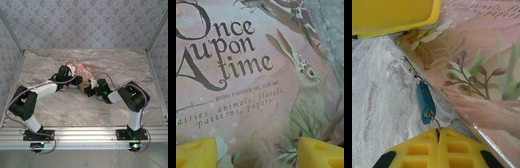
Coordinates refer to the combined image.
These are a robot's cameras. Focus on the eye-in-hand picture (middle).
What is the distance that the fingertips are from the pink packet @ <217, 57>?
Roughly 5.3 centimetres.

